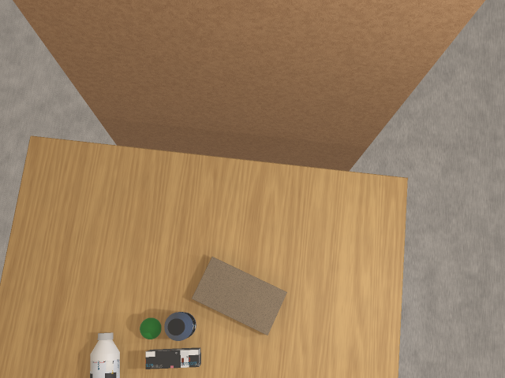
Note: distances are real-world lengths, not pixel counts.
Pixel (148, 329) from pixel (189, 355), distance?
9.8 centimetres.
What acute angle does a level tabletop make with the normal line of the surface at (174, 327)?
90°.
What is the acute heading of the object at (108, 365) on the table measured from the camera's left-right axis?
88°.
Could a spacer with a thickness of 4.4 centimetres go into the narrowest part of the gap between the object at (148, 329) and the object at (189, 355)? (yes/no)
No.
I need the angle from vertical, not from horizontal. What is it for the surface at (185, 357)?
90°.
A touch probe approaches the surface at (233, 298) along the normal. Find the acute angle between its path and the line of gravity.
0°.
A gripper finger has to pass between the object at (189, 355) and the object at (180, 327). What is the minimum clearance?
1.9 centimetres.
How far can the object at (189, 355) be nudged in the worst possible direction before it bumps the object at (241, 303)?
7.9 centimetres.
